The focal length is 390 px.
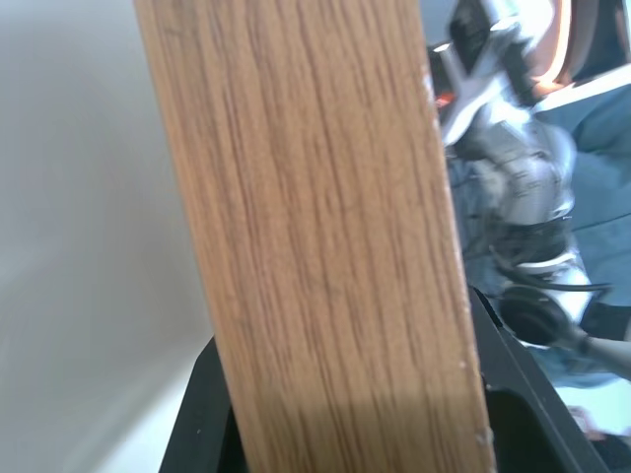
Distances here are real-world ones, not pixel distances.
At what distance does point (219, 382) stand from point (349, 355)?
2.7 centimetres

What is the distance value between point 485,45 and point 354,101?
173 millimetres

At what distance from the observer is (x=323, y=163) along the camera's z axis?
0.056 metres

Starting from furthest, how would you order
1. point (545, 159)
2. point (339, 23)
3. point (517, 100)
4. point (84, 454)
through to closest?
1. point (545, 159)
2. point (517, 100)
3. point (84, 454)
4. point (339, 23)

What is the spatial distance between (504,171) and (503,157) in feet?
0.045

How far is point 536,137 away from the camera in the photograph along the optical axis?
0.276 metres

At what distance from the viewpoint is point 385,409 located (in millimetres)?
57

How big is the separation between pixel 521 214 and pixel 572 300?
0.292 ft

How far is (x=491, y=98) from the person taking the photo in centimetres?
22.0

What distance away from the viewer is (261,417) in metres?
0.059

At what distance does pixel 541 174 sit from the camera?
28.2 centimetres

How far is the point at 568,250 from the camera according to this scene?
12.28 inches

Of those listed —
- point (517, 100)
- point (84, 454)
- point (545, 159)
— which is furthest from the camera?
point (545, 159)

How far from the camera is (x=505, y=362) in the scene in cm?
6.8

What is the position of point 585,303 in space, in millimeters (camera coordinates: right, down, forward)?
(228, 55, 325)

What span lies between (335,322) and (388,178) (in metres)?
0.022

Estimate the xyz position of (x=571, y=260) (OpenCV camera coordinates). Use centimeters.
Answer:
(21.0, 1.9, 31.6)

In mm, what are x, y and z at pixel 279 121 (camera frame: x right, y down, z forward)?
(-5, -17, 56)

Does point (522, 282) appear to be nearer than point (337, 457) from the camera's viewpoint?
No

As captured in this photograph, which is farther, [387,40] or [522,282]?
[522,282]

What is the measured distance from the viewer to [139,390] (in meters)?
0.162

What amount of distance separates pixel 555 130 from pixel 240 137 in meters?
0.306

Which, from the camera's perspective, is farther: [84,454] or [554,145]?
[554,145]
